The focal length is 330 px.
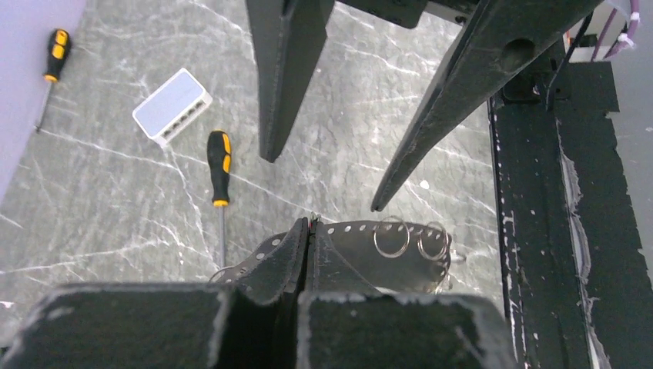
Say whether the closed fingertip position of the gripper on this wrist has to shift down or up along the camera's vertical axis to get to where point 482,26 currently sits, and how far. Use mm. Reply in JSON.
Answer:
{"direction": "up", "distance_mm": 59}

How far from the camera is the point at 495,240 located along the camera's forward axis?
338mm

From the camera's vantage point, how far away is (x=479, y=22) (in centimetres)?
8.6

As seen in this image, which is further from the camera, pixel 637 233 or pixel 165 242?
pixel 165 242

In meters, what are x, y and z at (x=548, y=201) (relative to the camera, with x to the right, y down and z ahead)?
(0.228, 0.015, 0.337)

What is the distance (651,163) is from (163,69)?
2.101 feet

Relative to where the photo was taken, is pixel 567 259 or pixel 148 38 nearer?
pixel 567 259

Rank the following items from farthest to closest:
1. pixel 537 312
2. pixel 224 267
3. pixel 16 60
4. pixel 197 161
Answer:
pixel 16 60 → pixel 197 161 → pixel 224 267 → pixel 537 312

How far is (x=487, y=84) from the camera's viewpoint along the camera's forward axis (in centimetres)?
9.5

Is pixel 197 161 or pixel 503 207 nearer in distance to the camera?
pixel 503 207

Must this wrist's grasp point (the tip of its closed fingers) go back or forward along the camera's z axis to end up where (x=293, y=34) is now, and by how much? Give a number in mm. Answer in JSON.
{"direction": "back", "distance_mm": 42}

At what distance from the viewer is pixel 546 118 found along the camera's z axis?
0.36 m

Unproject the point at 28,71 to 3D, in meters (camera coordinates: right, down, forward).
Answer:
(-0.498, -0.192, 0.550)

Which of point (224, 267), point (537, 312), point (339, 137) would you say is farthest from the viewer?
point (339, 137)

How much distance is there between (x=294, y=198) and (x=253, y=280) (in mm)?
322

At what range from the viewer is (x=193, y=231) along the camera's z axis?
0.42 meters

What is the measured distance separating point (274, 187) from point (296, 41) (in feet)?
1.02

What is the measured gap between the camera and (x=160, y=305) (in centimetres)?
3.3

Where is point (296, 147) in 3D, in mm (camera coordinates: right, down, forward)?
(-37, -51, 427)

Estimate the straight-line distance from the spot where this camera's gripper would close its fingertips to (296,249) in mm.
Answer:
45

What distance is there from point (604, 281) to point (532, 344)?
87 mm

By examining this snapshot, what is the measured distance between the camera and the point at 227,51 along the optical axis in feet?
1.69

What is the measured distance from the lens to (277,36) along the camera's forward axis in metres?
0.10

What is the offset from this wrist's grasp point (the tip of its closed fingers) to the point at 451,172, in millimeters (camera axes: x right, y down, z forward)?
(147, -33, 222)

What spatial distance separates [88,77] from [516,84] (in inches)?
25.92

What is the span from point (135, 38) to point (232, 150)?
12.57 inches

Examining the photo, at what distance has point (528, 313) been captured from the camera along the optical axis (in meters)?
0.31
